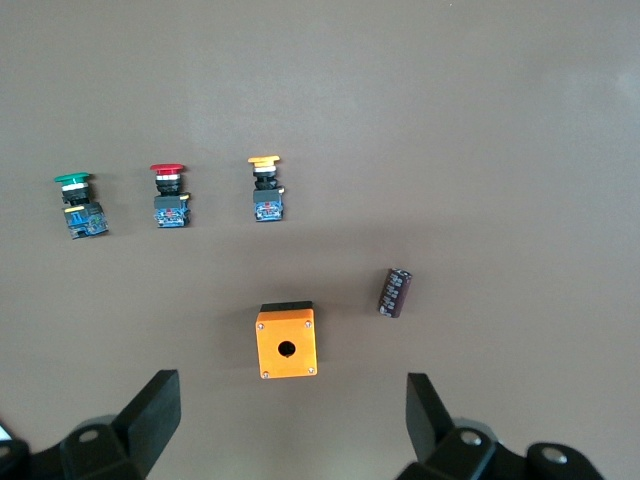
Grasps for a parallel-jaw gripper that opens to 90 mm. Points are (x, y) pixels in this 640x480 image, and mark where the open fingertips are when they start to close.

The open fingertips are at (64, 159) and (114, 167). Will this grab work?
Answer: No

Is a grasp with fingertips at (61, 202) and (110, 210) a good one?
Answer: Yes

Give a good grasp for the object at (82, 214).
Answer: [[74, 169], [95, 238]]

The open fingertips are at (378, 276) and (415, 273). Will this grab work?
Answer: Yes

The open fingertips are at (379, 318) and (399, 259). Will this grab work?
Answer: Yes

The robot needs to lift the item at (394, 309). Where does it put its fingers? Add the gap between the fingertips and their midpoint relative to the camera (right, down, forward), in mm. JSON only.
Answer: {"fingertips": [[376, 286], [408, 293]], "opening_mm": 46, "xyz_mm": [96, 66, 528]}

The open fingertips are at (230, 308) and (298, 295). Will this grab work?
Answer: No

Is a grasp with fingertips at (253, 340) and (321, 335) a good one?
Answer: Yes

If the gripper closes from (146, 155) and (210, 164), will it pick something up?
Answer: No

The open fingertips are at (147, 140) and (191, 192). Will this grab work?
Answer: No

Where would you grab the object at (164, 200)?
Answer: [[151, 196], [197, 194]]

